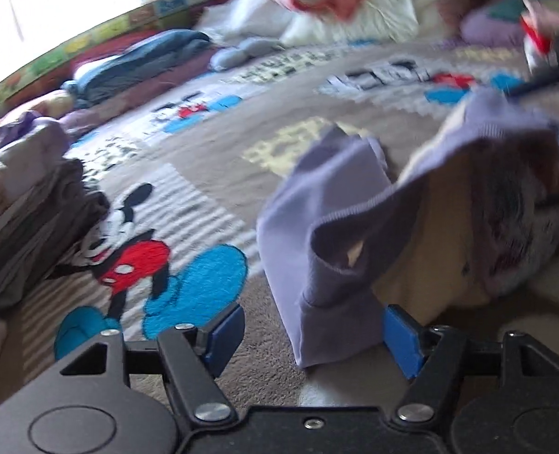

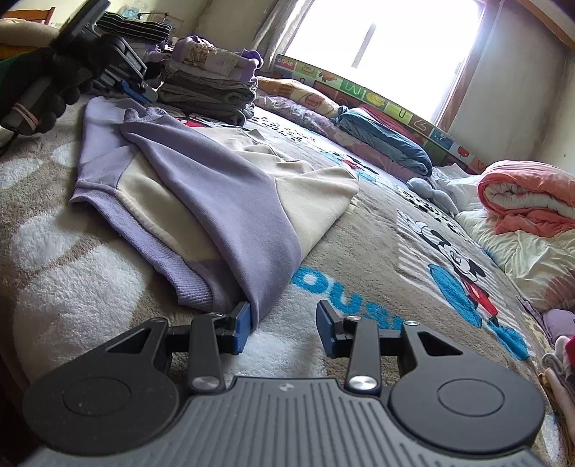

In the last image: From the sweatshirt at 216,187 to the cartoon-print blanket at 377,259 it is 18.6 centimetres.
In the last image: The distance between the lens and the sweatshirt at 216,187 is 20.4 centimetres.
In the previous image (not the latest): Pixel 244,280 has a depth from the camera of 28.1 centimetres.
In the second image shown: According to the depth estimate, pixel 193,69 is 51.6 centimetres from the camera.
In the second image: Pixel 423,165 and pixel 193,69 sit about 113.3 centimetres from each other.
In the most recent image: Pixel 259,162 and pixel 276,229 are 18.8 centimetres apart.
